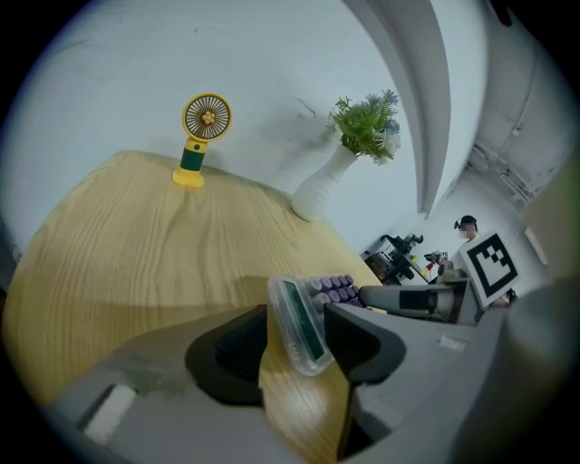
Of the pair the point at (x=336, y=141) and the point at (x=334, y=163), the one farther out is the point at (x=336, y=141).
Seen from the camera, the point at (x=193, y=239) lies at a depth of 12.7 cm.
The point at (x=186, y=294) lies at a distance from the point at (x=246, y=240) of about 10.1 cm.
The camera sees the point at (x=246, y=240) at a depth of 17.6 cm.
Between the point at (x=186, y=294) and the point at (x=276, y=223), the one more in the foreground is the point at (x=186, y=294).
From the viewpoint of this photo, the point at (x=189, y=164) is 17.9 cm away.
